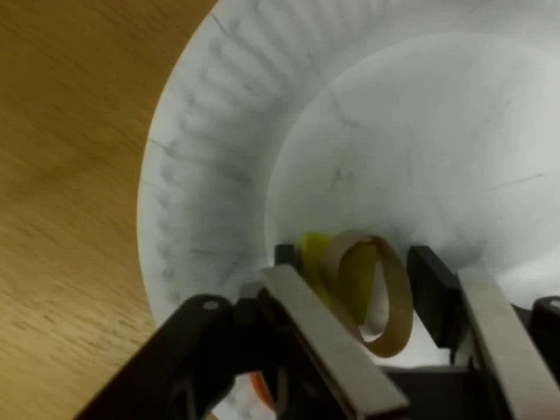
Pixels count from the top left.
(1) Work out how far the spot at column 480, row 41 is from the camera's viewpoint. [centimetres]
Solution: 15.4 centimetres
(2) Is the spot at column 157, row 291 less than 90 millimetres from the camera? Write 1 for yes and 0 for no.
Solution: 0
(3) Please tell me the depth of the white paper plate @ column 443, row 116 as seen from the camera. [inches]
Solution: 6.3 inches
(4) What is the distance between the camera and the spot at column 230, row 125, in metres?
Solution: 0.154 metres
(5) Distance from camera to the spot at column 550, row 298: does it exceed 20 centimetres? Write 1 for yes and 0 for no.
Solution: 0
